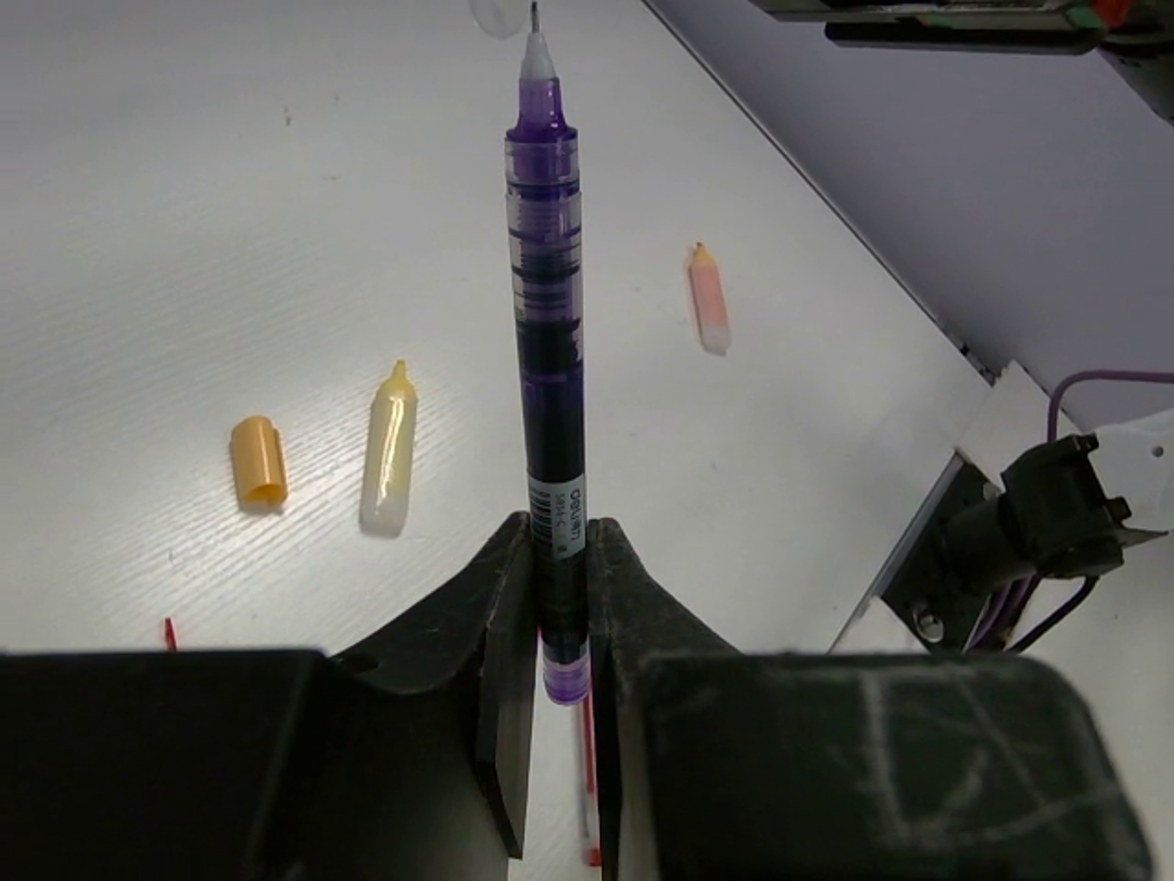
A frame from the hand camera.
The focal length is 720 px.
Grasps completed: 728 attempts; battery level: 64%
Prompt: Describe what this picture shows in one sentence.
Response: A black gripper holds an uncapped purple pen upright over a pale surface, with a yellow-orange cap and small yellow and pink markers lying nearby.

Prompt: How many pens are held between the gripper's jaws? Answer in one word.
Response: One

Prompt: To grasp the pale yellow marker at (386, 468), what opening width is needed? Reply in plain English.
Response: The span of the pale yellow marker at (386, 468) from edge to edge is 0.025 m.

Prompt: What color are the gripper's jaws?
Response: Black

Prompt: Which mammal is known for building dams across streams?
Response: The beaver

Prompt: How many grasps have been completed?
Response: 728 attempts

